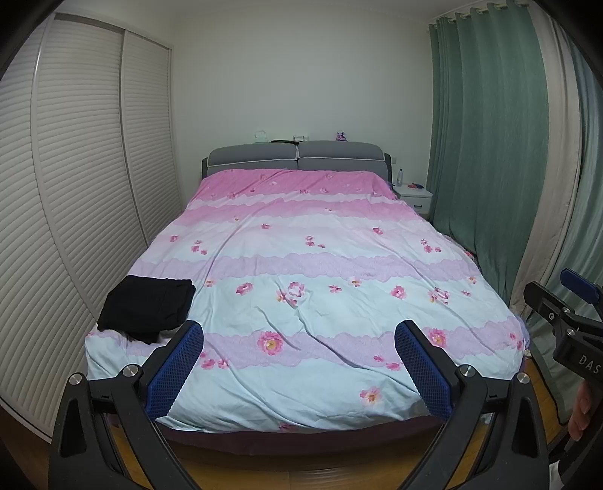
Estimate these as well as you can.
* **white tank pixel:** not visible
* **d(the bed at pixel (301, 271), the surface at (254, 122)) (m):** 1.93
* **larger camera distance the surface at (153, 115) or the surface at (318, 207):** surface at (153, 115)
